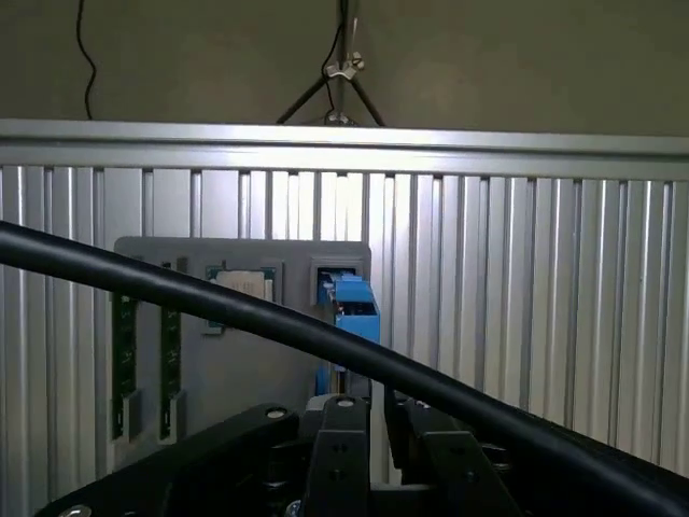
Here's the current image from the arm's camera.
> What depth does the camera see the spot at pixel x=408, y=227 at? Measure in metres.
Close to 0.354 metres.
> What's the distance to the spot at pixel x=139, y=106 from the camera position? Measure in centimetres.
I'd say 115.6 centimetres.
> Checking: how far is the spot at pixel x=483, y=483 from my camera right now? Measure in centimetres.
Looks like 7.6 centimetres.
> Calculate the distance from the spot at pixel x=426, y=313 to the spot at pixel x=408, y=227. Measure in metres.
Approximately 0.074 metres.
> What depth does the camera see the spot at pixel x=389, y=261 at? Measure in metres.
Its depth is about 0.354 metres.
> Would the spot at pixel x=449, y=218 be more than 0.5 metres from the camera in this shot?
No.
